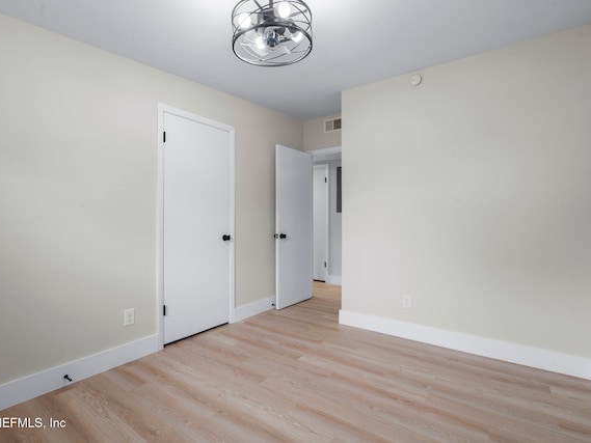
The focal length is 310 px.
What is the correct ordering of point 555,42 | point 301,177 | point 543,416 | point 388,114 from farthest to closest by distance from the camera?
point 301,177, point 388,114, point 555,42, point 543,416

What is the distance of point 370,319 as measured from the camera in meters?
3.29

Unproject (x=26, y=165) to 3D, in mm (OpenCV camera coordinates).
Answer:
(-1792, -374, 2021)

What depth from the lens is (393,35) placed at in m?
2.37

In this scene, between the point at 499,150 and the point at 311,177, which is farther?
the point at 311,177

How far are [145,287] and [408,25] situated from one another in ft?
9.53

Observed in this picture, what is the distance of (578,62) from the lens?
7.81ft

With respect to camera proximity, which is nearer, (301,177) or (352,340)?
(352,340)

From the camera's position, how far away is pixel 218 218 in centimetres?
335

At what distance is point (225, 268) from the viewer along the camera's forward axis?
3430 millimetres

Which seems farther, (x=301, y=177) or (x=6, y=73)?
(x=301, y=177)

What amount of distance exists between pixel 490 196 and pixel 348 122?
155 centimetres

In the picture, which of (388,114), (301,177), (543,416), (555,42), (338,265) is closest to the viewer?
(543,416)

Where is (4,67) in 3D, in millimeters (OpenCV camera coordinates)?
(-1861, -984, 1936)

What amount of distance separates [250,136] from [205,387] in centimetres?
268

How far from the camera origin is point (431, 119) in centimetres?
295

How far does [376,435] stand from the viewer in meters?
1.70

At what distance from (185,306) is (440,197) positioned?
2.61m

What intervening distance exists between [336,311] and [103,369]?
2528 mm

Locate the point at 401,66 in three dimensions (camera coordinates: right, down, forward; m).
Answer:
(0.97, -1.42, 2.91)

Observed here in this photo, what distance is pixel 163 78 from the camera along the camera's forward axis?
2.82 metres

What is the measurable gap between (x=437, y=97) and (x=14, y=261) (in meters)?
3.55

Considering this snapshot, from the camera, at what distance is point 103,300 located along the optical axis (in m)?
2.39
